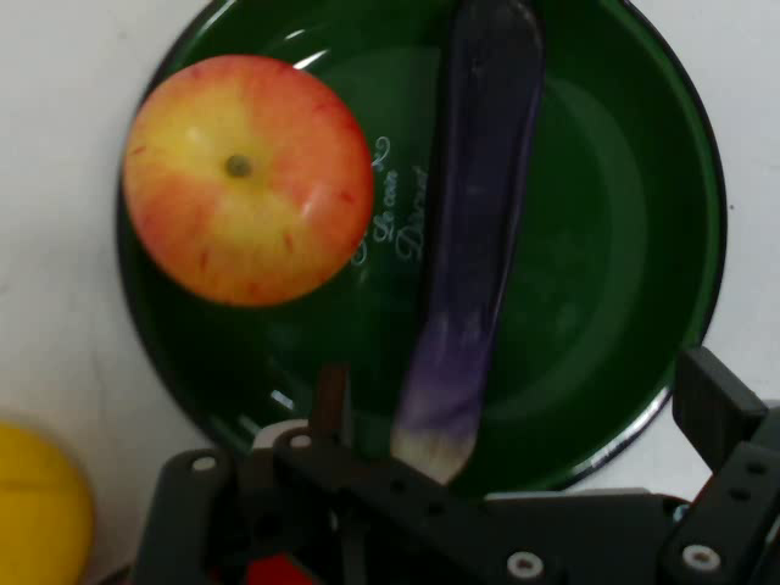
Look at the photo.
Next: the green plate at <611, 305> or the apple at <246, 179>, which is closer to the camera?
the apple
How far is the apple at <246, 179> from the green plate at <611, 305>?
15.1 cm
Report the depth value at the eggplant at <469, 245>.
26.6 cm
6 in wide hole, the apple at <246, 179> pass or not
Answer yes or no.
yes
